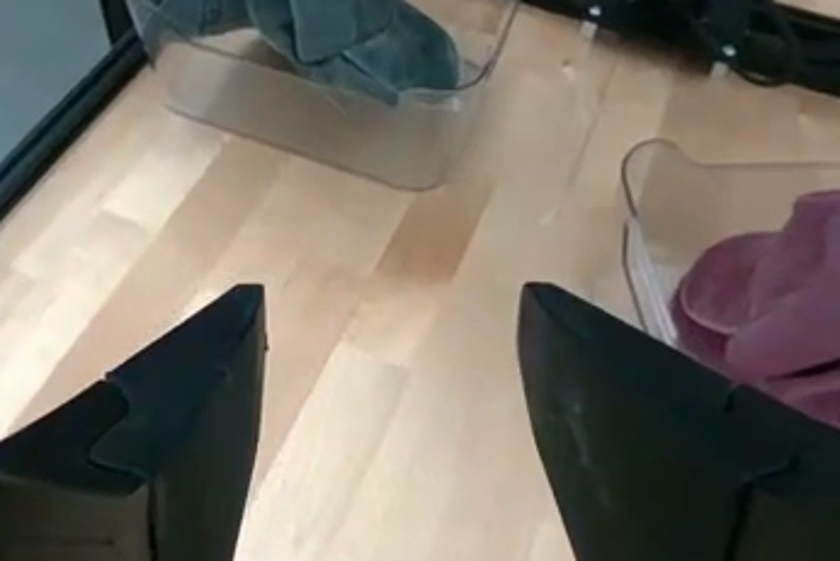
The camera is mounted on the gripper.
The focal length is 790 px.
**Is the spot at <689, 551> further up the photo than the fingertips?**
No

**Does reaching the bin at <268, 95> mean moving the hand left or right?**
Left

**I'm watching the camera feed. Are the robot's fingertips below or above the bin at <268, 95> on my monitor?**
Below

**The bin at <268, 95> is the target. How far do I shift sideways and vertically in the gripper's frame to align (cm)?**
5.1 cm to the left, 6.9 cm down

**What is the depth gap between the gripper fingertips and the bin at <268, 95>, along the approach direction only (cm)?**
42.7 cm

